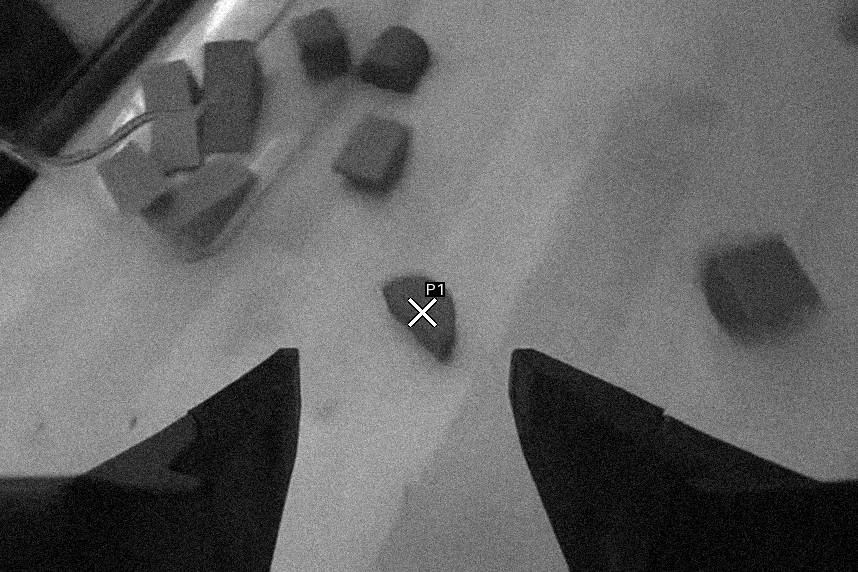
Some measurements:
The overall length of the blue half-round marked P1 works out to 1.5 inches.
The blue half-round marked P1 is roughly 1.0 inches across.
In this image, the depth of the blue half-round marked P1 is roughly 8.7 inches.
